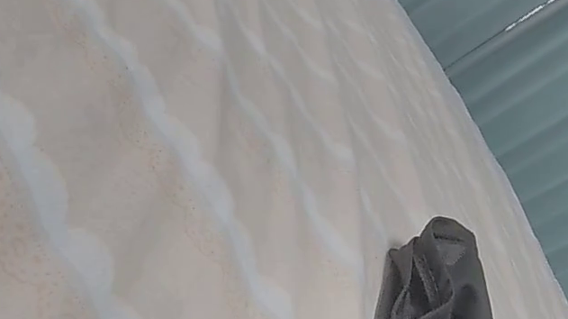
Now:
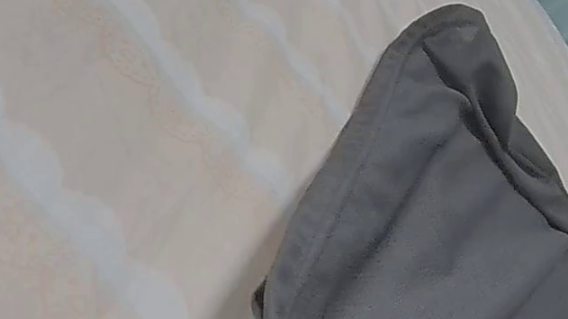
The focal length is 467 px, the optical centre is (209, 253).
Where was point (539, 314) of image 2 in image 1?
out of view
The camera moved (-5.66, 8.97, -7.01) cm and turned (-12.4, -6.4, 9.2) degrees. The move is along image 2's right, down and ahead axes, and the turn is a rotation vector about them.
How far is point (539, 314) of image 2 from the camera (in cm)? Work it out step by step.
In image 1: out of view, so can't triangulate
Depth ≈ 28.0 cm
